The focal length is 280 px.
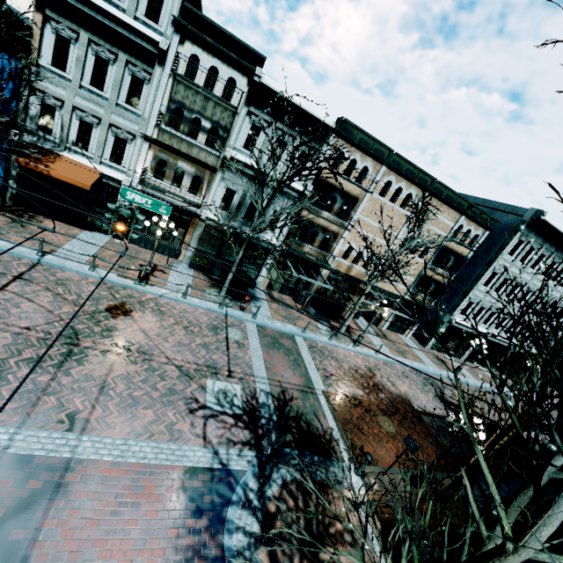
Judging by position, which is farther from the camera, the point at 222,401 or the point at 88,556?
the point at 222,401

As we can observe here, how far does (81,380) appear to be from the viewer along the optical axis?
8438 mm

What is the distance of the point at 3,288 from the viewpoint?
1005cm

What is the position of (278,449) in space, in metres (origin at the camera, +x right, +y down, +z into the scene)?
(-0.10, 5.65, 9.45)

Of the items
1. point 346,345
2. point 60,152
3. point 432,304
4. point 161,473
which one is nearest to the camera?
point 161,473

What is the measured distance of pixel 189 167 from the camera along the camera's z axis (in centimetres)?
1608

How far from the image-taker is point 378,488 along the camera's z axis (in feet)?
32.1

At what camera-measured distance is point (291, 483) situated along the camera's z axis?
863 centimetres

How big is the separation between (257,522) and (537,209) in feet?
87.3

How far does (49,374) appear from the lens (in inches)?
322

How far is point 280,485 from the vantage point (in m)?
8.38

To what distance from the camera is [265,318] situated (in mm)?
16750

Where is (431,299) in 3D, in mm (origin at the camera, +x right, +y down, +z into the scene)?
(12954, 1558, 24312)

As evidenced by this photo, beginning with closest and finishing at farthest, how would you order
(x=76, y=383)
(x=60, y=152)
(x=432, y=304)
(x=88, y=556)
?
1. (x=88, y=556)
2. (x=76, y=383)
3. (x=60, y=152)
4. (x=432, y=304)

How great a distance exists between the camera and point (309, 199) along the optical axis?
17.8 m

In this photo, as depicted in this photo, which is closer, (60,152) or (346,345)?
(60,152)

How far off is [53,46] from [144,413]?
16692 millimetres

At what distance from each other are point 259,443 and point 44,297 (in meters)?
9.55

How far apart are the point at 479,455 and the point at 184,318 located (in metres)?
12.6

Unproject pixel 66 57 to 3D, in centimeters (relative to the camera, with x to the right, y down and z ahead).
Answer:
(-1009, -1050, 1320)

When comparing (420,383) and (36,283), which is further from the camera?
(420,383)

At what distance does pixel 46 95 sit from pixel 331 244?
1725 cm

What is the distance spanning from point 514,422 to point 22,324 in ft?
41.3
